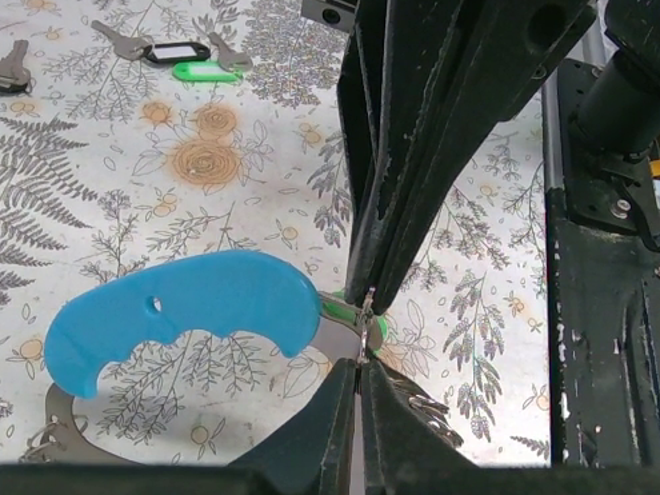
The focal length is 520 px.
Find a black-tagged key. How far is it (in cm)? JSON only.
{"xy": [176, 51], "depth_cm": 37.6}
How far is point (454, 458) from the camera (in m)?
0.080
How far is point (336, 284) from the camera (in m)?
0.302
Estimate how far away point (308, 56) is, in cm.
41.1
